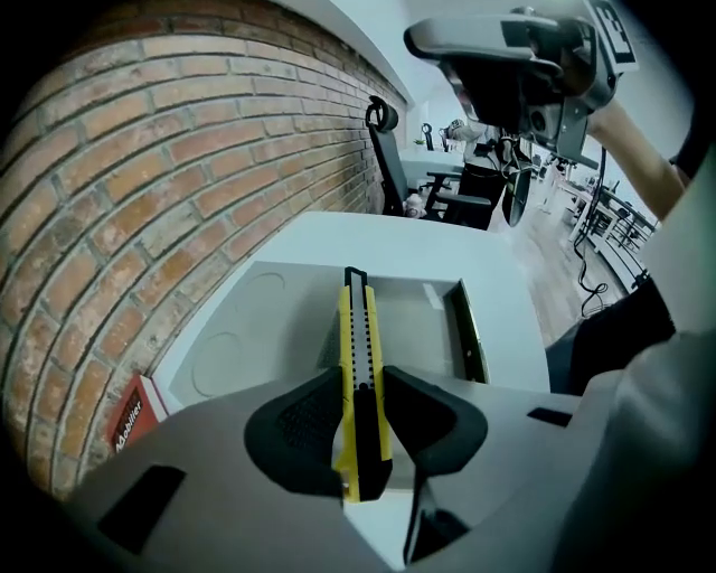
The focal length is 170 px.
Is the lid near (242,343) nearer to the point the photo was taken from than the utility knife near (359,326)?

Nope.

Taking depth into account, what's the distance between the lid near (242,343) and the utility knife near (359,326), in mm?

152 millimetres.

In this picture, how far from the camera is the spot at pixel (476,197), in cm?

57.4 centimetres.

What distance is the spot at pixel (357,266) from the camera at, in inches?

11.9 inches.

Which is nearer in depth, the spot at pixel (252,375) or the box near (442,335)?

The spot at pixel (252,375).

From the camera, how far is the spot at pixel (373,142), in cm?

54.6 centimetres.

